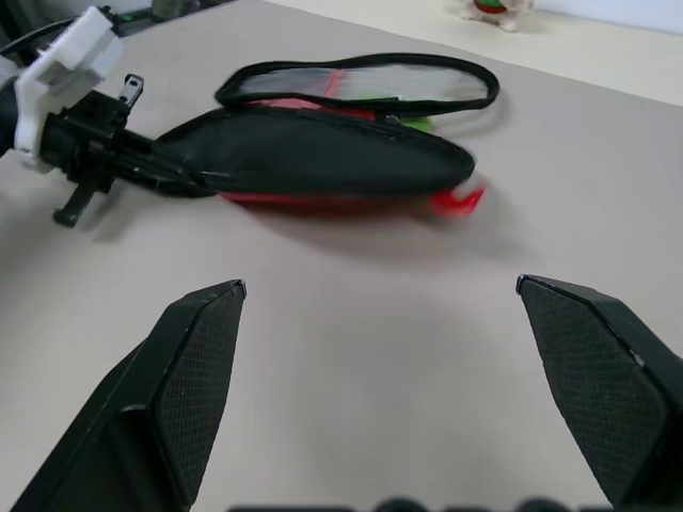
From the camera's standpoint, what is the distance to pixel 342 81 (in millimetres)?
460

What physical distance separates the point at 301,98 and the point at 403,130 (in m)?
0.141

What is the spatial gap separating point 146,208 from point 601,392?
1.070 feet

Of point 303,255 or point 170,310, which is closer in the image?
point 170,310

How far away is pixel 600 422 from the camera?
72mm

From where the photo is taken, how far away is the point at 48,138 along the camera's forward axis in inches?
11.54

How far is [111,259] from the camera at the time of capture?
11.41 inches

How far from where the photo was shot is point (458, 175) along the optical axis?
274mm

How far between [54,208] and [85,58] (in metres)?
0.123

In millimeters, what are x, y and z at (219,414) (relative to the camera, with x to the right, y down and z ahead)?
(-24, 32, 85)

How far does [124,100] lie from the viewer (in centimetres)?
32.6

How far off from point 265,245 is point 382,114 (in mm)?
178

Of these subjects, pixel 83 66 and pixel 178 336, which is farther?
pixel 83 66

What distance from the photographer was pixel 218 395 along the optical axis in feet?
0.275

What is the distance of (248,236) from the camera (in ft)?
0.982

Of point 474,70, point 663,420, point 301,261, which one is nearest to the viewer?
point 663,420

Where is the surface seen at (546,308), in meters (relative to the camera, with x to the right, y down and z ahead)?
(0.047, 0.012, 0.092)
